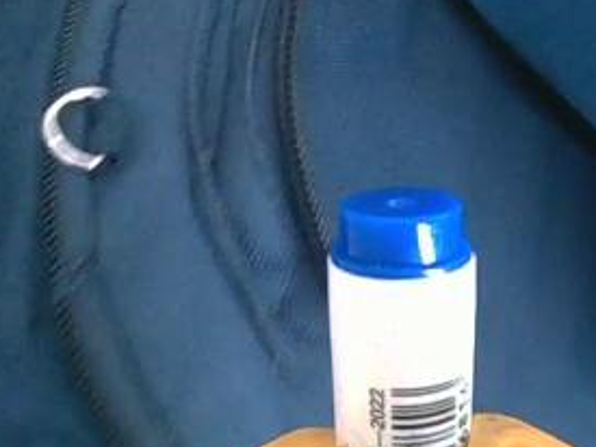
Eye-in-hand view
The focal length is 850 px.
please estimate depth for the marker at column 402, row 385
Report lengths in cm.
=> 7.7 cm
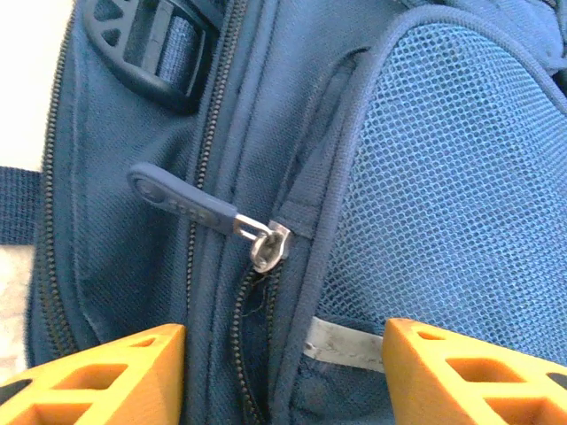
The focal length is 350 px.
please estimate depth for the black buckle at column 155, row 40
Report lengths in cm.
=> 10.8 cm
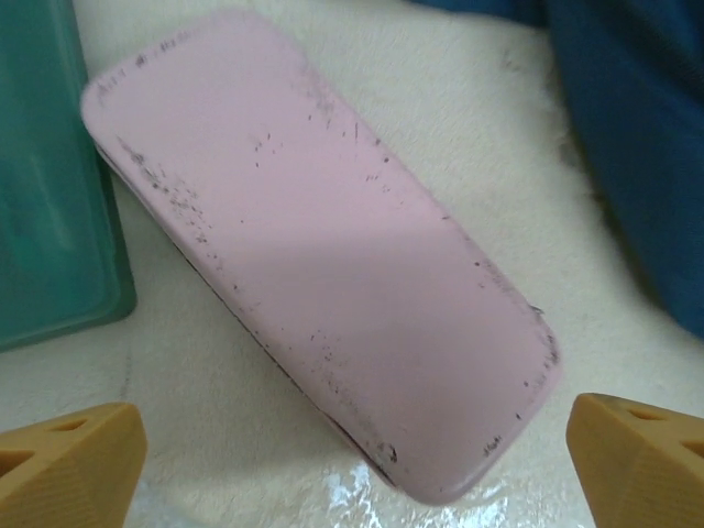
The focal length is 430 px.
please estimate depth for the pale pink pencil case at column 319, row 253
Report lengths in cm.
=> 12.2 cm
